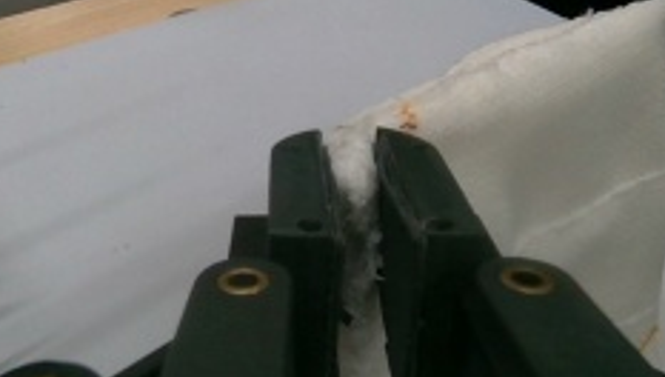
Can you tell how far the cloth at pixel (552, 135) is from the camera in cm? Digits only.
13

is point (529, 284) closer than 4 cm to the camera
nope

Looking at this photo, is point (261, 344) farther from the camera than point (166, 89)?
nope

